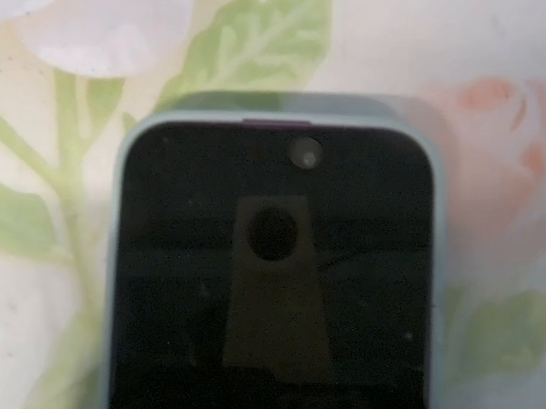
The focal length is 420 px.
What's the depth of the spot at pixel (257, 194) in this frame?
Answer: 9.8 cm
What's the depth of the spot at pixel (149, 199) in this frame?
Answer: 9.8 cm
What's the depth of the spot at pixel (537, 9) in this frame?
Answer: 11.2 cm
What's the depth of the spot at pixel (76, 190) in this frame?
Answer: 10.6 cm
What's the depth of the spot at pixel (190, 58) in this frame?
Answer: 11.0 cm
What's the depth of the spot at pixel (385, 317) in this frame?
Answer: 9.6 cm
